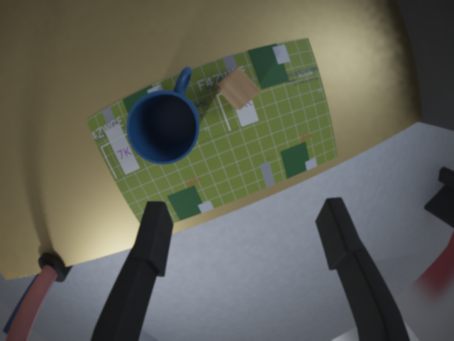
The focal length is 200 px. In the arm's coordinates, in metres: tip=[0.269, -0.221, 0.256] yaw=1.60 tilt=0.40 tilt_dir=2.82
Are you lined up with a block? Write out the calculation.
Block: pixel (237, 88)
Going straight down, the gripper lands at: (215, 141)
Error right in the image ≈ 0.030 m
Error up in the image ≈ 0.080 m
Image right, in the arm's axes = (cos(yaw), sin(yaw)) = (cos(1.60), sin(1.60)) = (-0.029, 1.000)
Image up, in the arm's axes = (-sin(yaw), cos(yaw)) = (-1.000, -0.029)
Move = error right × image right + error up × image up = 0.030 × (-0.029, 1.000) + 0.080 × (-1.000, -0.029) = (-0.081, 0.028) m
Goal = tip + move = (0.269, -0.221) + (-0.081, 0.028) = (0.188, -0.193) m
Length of the move = √((-0.081)² + 0.028²) = 0.086 m
Lined up (within 0.02 m)? 0.086 ≥ 0.02, so no
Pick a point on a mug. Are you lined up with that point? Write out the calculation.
Mug: pixel (164, 123)
Going straight down, the gripper lands at: (215, 141)
Error right in the image ≈ -0.075 m
Error up in the image ≈ 0.033 m
Image right, in the arm's axes = (cos(yaw), sin(yaw)) = (cos(1.60), sin(1.60)) = (-0.029, 1.000)
Image up, in the arm's axes = (-sin(yaw), cos(yaw)) = (-1.000, -0.029)
Move = error right × image right + error up × image up = -0.075 × (-0.029, 1.000) + 0.033 × (-1.000, -0.029) = (-0.031, -0.076) m
Goal = tip + move = (0.269, -0.221) + (-0.031, -0.076) = (0.238, -0.297) m
Length of the move = √((-0.031)² + (-0.076)²) = 0.082 m
Lined up (within 0.02 m)? 0.082 ≥ 0.02, so no
